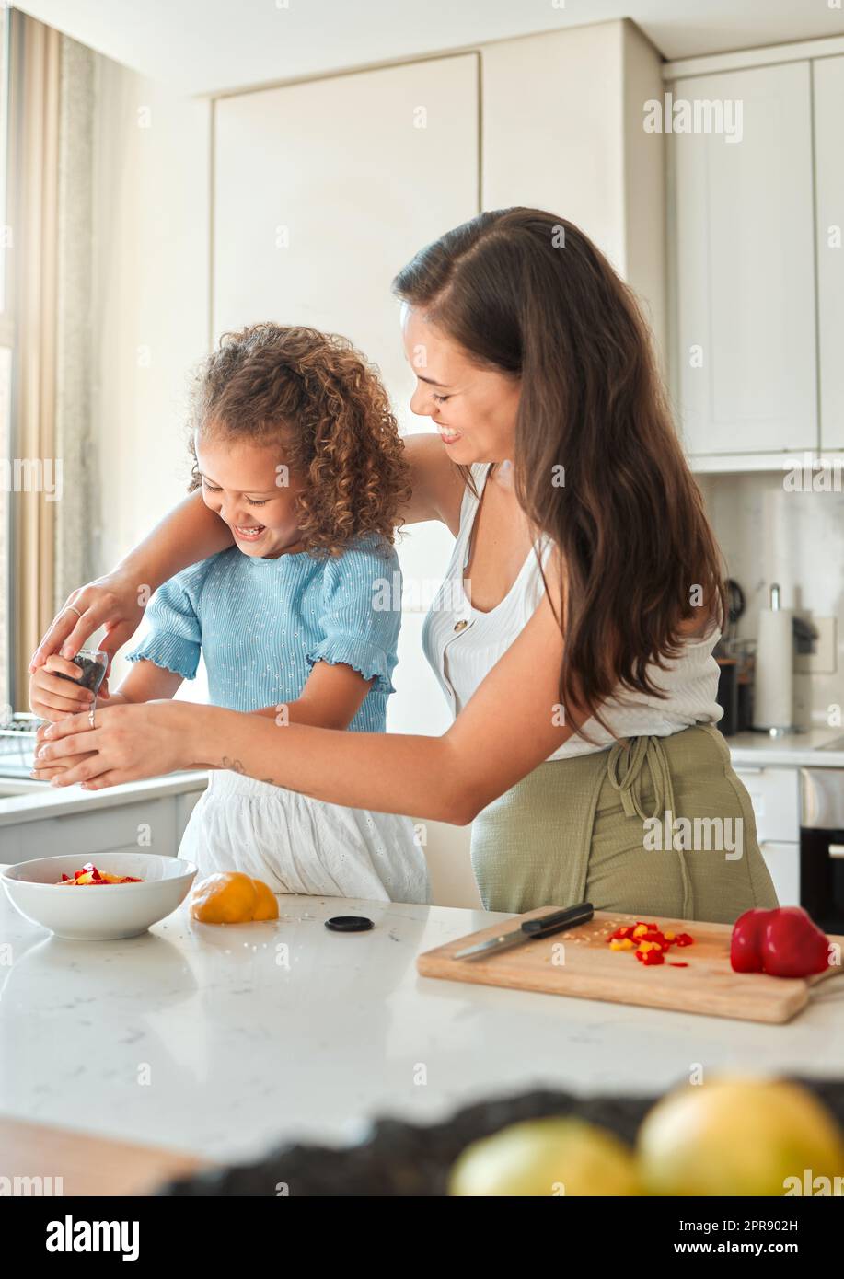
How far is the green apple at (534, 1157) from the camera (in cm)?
43.5
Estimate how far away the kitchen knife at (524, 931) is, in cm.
120.4
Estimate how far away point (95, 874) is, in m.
1.306
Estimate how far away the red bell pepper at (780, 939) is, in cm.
108.1
